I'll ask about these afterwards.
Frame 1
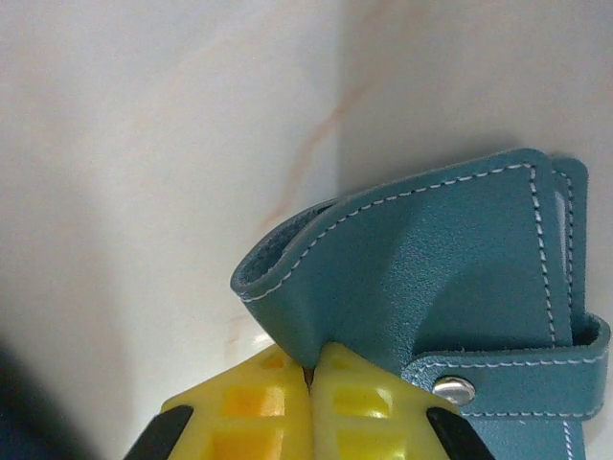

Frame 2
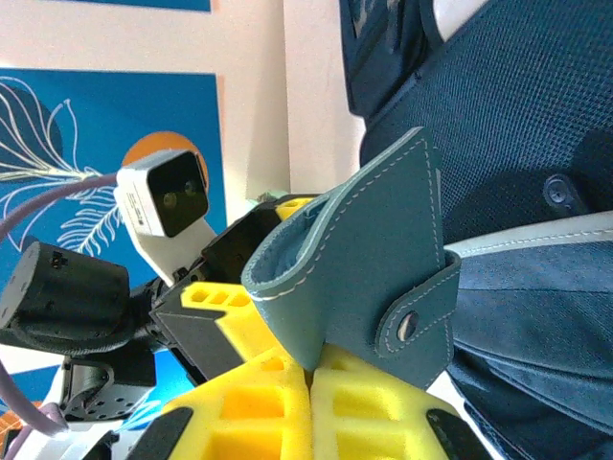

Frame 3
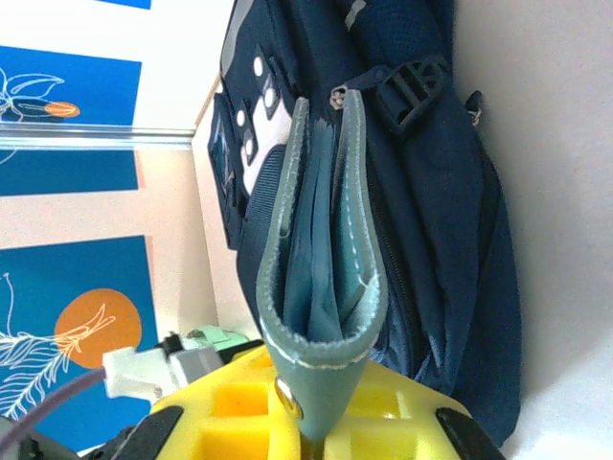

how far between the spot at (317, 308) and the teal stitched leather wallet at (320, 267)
0.3 inches
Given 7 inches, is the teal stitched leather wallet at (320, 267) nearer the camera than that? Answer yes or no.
yes
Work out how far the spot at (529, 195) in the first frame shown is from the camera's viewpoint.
3.0 inches
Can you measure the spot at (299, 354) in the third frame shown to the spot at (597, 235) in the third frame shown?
8.2 inches
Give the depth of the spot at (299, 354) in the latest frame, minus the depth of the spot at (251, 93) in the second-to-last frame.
-27.5 inches
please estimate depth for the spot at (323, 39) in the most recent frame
9.6 inches
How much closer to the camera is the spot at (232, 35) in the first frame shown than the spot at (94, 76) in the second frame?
22.5 inches
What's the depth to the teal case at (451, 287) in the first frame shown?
3.4 inches
